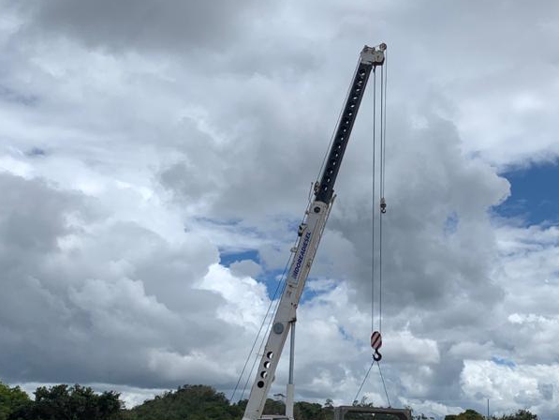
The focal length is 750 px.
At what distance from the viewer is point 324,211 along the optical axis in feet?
78.6

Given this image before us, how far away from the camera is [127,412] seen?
33.1 metres

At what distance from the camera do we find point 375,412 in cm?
2267

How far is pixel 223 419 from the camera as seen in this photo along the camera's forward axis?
6661 centimetres

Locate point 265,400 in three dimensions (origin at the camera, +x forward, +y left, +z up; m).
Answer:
(23.53, 0.44, -6.04)

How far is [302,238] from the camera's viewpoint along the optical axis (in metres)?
23.8

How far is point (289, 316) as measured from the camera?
23.5 metres

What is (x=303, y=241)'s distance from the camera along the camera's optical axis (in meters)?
23.8

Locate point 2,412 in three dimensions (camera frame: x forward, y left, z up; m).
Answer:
(28.68, 10.30, -7.57)

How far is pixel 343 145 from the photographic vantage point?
23971mm

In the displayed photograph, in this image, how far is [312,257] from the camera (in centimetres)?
2374
